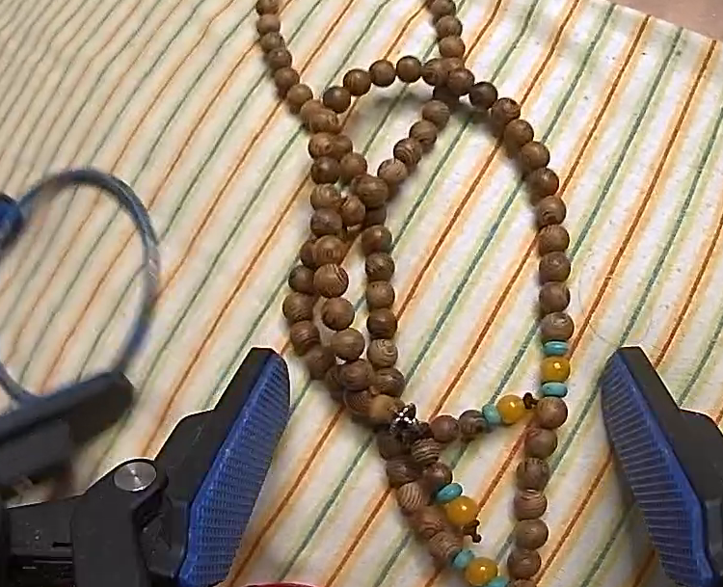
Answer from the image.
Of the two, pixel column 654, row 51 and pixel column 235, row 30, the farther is pixel column 235, row 30.
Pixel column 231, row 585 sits 13cm from the camera.
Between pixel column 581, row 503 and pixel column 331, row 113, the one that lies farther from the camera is pixel column 331, row 113.
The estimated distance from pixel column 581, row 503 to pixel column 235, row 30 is 15cm.
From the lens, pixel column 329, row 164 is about 14cm away.
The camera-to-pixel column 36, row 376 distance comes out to 15cm.
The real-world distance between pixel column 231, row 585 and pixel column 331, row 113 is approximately 12cm.
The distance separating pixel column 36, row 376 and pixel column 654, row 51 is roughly 19cm.
